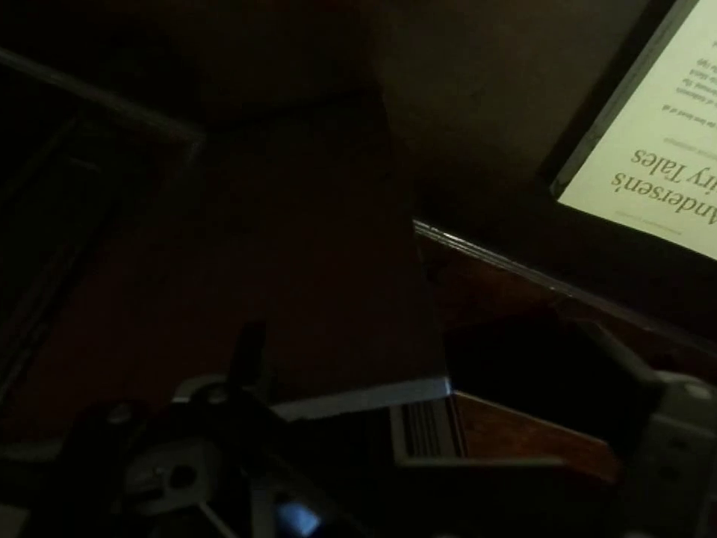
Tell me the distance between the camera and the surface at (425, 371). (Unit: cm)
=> 14.5 cm.
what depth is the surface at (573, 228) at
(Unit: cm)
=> 40.5 cm.
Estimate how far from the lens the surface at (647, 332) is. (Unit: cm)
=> 46.2 cm.
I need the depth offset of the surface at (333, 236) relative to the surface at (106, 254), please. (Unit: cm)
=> -4.1 cm.
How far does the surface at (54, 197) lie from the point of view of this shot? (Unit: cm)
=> 26.9 cm.
